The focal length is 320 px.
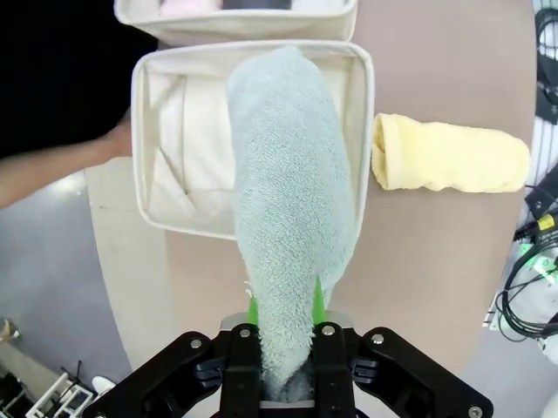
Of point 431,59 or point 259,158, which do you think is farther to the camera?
point 431,59

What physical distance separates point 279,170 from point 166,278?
1.688m

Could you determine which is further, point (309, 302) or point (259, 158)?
point (259, 158)

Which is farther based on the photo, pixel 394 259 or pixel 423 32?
pixel 394 259

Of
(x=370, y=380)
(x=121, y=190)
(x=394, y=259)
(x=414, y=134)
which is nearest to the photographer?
(x=370, y=380)

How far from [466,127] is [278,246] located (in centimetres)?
35.0

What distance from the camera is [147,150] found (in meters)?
0.405

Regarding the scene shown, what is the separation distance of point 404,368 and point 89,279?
222.2cm

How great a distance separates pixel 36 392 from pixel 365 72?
5.240 metres

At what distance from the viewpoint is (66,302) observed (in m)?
1.987

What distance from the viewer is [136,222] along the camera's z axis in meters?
1.589

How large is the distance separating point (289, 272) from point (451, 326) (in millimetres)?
515

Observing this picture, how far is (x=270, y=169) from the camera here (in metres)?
0.150

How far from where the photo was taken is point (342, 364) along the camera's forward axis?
0.294 ft

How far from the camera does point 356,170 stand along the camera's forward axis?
319 mm

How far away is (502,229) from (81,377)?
11.085 ft

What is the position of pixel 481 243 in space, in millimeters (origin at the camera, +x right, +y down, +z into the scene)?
(328, 49, 435)

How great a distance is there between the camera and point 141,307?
1.797 m

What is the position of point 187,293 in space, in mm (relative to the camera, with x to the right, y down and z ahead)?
(-170, 150, 562)

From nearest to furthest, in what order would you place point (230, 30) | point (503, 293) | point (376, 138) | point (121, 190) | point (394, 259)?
1. point (230, 30)
2. point (376, 138)
3. point (394, 259)
4. point (503, 293)
5. point (121, 190)

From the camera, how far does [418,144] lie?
34.3cm

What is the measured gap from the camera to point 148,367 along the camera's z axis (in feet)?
0.285

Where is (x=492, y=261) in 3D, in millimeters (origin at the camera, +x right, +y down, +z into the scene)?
(358, 82, 440)
